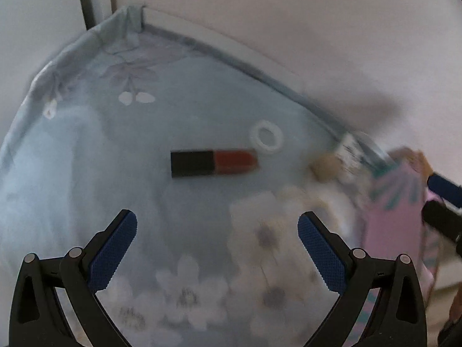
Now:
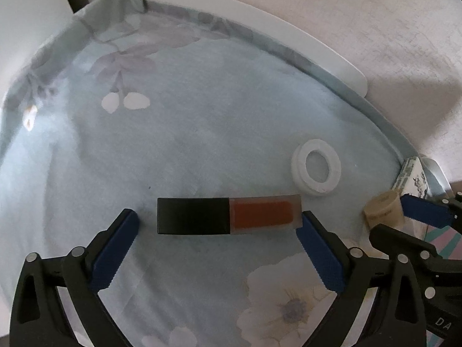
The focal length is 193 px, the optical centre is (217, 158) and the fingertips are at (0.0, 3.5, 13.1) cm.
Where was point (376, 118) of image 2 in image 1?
[312, 107]
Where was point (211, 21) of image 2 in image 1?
[193, 44]
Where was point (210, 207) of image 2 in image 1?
[202, 157]
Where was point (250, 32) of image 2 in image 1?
[219, 52]
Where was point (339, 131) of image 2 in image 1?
[282, 116]
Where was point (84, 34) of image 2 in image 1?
[97, 46]
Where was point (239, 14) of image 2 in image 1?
[212, 39]
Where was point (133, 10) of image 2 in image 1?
[133, 30]
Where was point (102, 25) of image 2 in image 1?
[110, 40]
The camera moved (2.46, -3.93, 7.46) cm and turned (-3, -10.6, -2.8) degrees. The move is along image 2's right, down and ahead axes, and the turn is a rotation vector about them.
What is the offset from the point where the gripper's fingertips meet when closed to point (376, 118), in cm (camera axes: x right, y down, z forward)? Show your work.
In image 1: (312, 107)
Lens distortion: too large to triangulate
Estimated depth ≈ 14.3 cm
Right of the camera ≈ 16.3 cm
Down from the camera ≈ -4.2 cm
From the fingertips = (right, down, depth) − fingertips = (16.3, -4.2, 14.3) − (0.0, 3.5, 13.1) = (16.3, -7.7, 1.2) cm
Between the fingers? no
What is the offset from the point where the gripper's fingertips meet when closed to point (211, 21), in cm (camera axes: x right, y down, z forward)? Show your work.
In image 1: (193, 44)
Lens distortion: too large to triangulate
Estimated depth ≈ 16.4 cm
Right of the camera ≈ -0.6 cm
Down from the camera ≈ -14.4 cm
From the fingertips = (right, down, depth) − fingertips = (-0.6, -14.4, 16.4) − (0.0, 3.5, 13.1) = (-0.6, -17.9, 3.3) cm
Between the fingers? no
